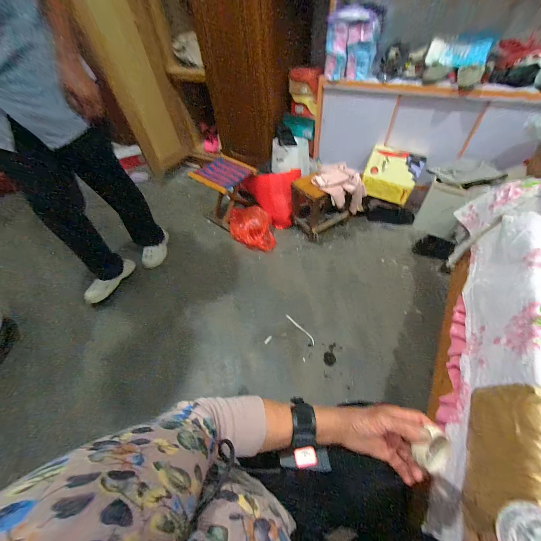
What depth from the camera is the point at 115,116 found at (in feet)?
4.628

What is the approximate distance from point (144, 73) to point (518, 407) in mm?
2183

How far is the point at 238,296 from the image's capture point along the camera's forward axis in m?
1.115

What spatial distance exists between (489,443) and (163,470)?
53.5 centimetres

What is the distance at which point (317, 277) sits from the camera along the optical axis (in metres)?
1.189

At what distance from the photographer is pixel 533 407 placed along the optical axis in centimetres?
38.5

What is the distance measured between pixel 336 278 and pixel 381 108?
0.899 m

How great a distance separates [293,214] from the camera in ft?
4.350

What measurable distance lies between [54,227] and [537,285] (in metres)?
1.520

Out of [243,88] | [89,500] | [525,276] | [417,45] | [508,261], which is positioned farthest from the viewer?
[243,88]

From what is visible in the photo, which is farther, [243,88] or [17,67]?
[243,88]

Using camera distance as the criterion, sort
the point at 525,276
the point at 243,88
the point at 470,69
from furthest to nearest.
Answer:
the point at 243,88 → the point at 470,69 → the point at 525,276

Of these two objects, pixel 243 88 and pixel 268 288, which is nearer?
pixel 268 288

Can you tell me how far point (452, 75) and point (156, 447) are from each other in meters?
1.538

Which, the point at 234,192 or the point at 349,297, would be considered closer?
the point at 349,297

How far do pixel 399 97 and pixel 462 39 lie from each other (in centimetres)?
28.3

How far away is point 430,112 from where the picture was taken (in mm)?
1130

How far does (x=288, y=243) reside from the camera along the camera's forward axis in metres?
1.299

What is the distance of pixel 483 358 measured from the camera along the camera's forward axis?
54.5 centimetres

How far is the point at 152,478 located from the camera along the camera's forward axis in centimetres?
17.8

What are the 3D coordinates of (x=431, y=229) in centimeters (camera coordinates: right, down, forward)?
(87.1, -22.4, 125.0)

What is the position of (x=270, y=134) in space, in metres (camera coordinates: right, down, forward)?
(-0.003, -0.835, 1.426)

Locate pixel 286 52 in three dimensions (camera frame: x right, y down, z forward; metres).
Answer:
(0.088, -1.189, 1.264)
